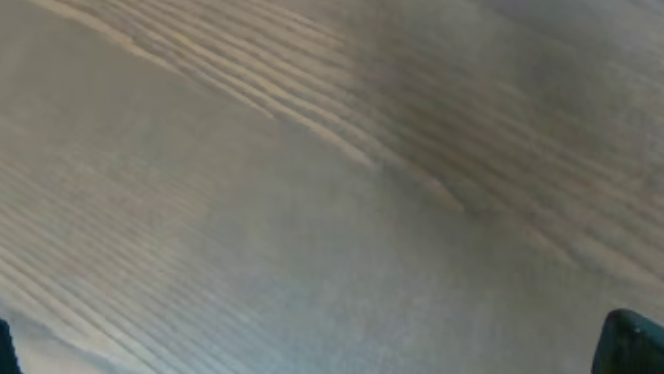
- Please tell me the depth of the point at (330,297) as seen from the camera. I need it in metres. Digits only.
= 0.388
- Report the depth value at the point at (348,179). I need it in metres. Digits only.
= 0.407
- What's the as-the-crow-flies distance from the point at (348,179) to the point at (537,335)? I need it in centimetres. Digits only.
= 14.7
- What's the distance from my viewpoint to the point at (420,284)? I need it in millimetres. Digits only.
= 389
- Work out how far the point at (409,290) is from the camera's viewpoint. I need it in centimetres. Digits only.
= 38.8
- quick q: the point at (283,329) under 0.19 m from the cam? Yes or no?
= No.
